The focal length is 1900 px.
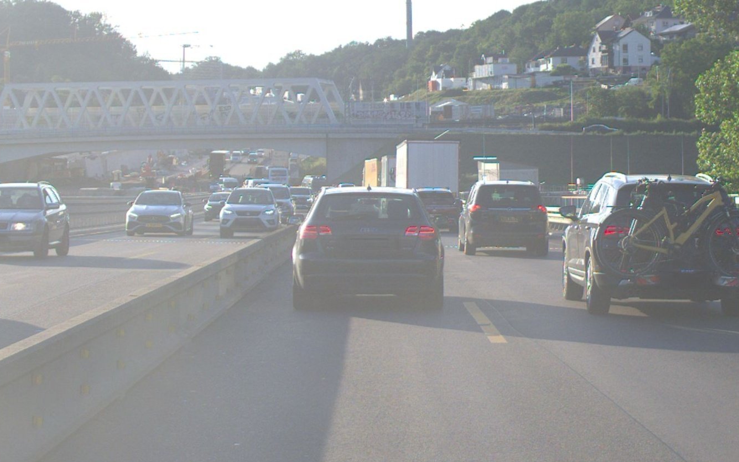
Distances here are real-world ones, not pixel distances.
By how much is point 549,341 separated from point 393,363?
9.10 feet

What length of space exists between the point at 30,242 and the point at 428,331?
18338mm

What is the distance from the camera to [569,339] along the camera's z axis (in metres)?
17.9

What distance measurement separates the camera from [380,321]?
2007cm

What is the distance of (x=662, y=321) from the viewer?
2042cm

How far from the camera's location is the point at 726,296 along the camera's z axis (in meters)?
20.1

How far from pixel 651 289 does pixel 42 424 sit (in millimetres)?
11080

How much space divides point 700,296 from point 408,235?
3.15 metres

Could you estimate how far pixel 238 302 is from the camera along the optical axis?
20.4 metres

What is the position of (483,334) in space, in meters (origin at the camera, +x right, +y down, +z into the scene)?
(1.11, 1.00, 18.54)

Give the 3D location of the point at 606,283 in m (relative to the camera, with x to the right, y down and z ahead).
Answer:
(2.64, 0.58, 21.10)

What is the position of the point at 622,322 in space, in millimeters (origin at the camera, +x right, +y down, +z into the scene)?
(2722, 976, 20348)

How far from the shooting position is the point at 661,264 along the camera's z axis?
64.8 ft

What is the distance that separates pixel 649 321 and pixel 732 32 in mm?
58253

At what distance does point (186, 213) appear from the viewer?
193ft

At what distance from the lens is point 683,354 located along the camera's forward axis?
1651cm

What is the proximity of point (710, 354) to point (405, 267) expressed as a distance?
4499 mm

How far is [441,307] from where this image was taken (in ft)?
68.2
